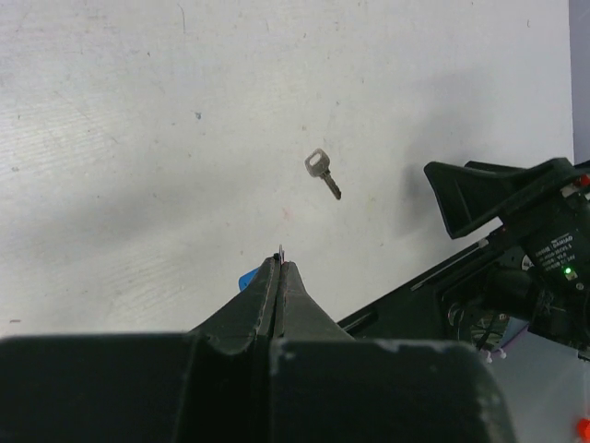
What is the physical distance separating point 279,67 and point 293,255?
0.532 ft

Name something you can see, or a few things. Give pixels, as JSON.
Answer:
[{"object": "keyring", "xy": [247, 280]}]

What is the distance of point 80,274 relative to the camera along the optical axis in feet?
0.813

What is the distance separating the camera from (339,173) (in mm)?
347

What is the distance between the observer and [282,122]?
311 mm

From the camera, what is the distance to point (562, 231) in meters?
0.271

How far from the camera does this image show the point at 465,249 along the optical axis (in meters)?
0.458

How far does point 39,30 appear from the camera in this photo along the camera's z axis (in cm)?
22.1

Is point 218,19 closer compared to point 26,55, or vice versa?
point 26,55

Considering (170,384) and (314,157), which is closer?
(170,384)

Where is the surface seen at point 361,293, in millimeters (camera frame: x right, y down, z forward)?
(72, 70, 378)

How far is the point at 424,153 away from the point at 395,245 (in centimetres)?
10.8

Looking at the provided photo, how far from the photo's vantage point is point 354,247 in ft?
1.203

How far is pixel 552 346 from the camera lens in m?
0.609

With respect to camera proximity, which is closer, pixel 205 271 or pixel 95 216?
pixel 95 216

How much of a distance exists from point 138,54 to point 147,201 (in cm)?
10.2

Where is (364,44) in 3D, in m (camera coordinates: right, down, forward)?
(0.068, -0.173, 0.344)

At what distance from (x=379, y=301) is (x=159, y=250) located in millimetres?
238
